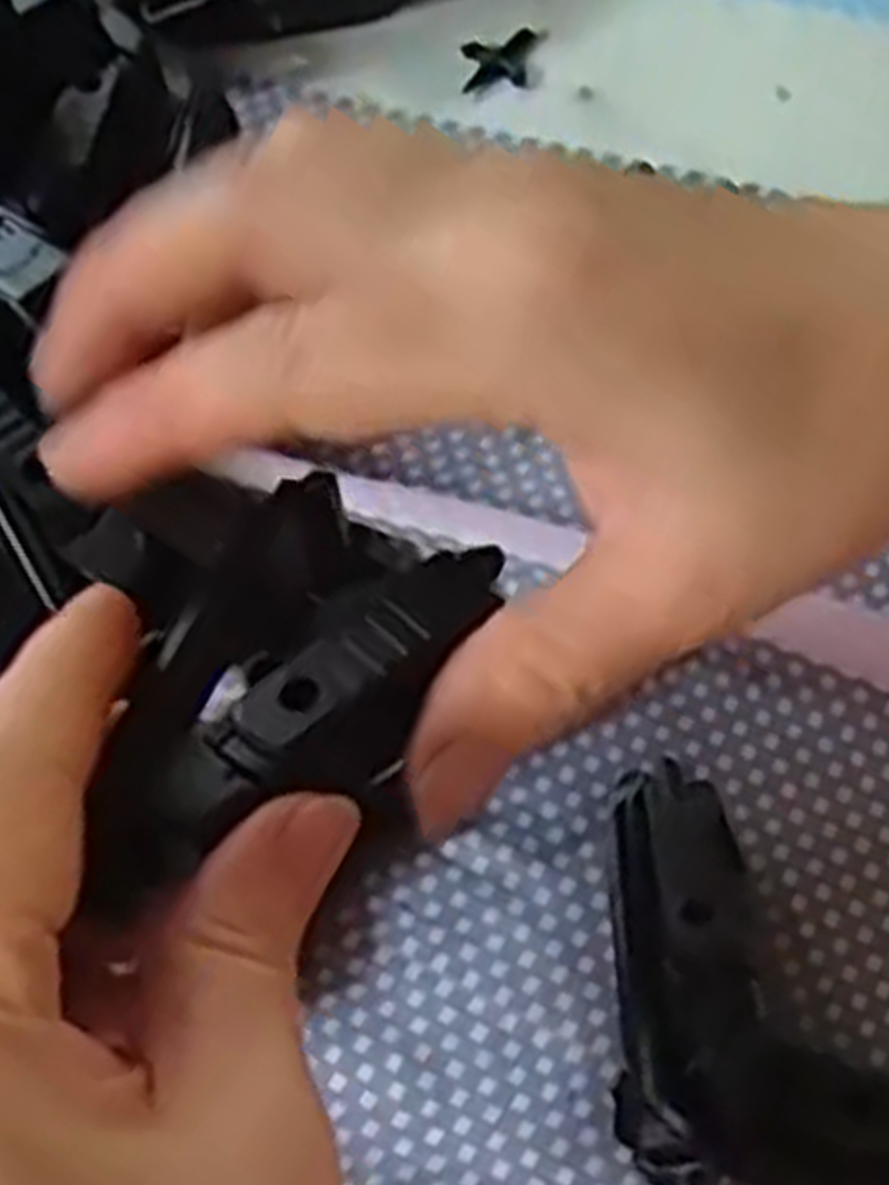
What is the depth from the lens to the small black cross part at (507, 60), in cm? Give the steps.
Edge pixels: (460, 47), (536, 47)
True span across the line of sight ≈ 1.9 cm
Apparent span = 536 - 460 = 76 px
Focal length ≈ 1510 px
Depth = focal length × true span / apparent span = 1510 × 1.9 / 76 = 37.8 cm
